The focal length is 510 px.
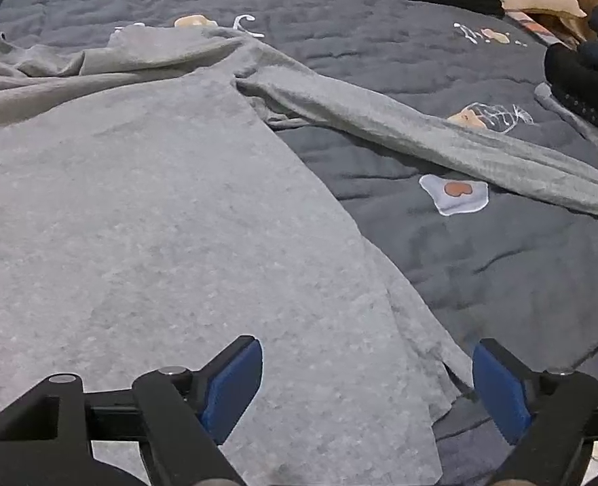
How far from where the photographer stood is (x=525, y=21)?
96.3cm

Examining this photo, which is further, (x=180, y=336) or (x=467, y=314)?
(x=467, y=314)

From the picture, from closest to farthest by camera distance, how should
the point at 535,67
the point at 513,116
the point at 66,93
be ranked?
the point at 66,93, the point at 513,116, the point at 535,67

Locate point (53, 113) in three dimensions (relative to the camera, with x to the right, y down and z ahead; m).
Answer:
(-0.204, -0.103, 0.373)

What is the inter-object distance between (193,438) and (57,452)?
23 millimetres

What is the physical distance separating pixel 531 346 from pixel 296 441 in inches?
7.06

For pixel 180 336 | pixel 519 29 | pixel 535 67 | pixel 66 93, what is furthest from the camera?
pixel 519 29

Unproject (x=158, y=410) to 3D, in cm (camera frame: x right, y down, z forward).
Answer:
(-2.6, 3.0, 8.7)

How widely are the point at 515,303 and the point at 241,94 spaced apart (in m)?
0.272

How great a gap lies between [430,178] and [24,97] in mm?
352

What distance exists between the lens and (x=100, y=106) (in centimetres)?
38.5

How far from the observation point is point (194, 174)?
34.6 cm

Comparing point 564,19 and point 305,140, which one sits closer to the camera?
point 305,140

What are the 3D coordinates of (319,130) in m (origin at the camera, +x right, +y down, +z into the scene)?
(0.017, -0.099, 0.443)

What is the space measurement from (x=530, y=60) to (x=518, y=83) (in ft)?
0.452

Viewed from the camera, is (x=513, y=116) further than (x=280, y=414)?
Yes

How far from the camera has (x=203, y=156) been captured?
0.360m

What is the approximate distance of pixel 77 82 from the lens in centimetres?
39.1

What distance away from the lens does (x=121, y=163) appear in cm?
34.1

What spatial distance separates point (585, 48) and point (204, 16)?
0.492 m

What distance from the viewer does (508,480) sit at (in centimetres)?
6.1

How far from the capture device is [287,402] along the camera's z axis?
0.788 feet

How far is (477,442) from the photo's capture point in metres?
0.257
